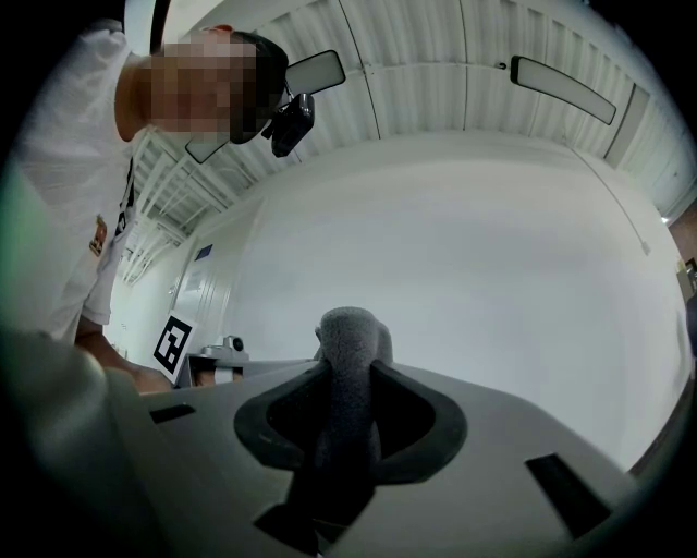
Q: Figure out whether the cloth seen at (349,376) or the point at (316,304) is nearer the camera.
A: The cloth seen at (349,376)
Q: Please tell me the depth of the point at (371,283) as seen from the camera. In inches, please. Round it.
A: Roughly 23 inches
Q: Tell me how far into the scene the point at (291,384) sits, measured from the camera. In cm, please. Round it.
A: Roughly 7 centimeters
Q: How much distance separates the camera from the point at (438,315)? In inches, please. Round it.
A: Roughly 19 inches
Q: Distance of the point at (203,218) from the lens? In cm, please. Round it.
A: Roughly 144 centimeters
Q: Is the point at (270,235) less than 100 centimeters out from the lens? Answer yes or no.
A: Yes
